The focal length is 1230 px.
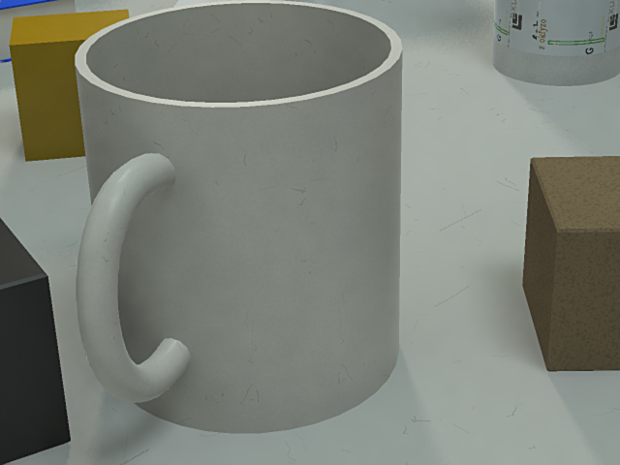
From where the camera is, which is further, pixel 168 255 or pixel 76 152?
pixel 76 152

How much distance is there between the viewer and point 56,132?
51.7 cm

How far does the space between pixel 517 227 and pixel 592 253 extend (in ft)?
0.344

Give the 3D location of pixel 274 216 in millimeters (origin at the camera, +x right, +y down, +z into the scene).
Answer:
(-9, -4, 317)

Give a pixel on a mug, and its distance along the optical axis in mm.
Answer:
(241, 212), 316 mm

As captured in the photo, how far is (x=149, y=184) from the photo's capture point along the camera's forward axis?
30.3 cm

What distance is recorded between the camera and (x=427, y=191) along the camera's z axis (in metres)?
0.486

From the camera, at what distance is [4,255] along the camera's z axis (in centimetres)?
33.0

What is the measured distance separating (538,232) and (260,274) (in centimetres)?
10.3

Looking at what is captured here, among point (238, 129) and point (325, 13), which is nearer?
point (238, 129)

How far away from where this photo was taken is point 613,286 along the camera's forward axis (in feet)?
1.171

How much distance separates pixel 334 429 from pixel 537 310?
0.081m

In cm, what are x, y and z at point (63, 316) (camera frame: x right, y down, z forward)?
(-8.1, 2.8, 40.7)

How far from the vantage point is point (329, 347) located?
1.122ft

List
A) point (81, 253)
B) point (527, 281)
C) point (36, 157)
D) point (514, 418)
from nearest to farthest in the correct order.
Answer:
point (81, 253)
point (514, 418)
point (527, 281)
point (36, 157)

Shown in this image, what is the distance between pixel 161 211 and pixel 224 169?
23 millimetres

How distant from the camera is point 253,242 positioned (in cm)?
32.0

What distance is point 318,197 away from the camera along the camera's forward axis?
1.048ft
